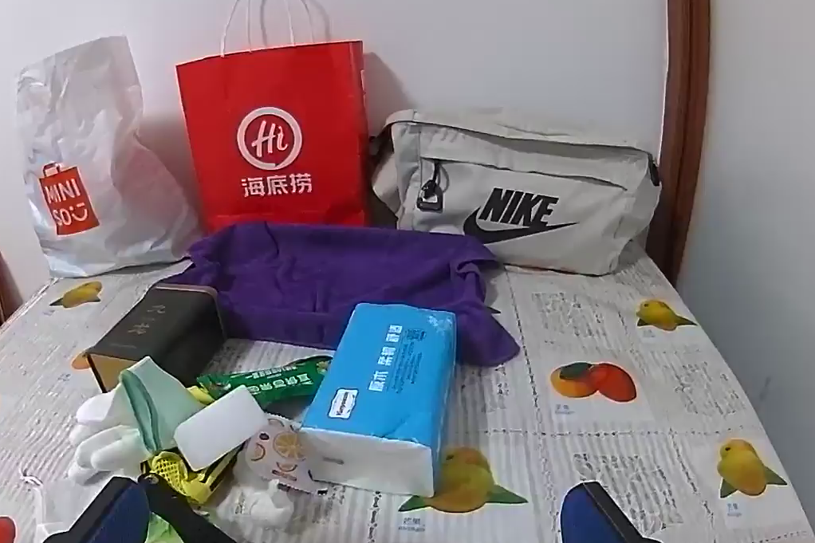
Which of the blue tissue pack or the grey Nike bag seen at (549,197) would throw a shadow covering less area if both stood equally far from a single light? the blue tissue pack
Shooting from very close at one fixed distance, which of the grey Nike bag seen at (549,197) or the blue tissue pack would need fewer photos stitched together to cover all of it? the blue tissue pack
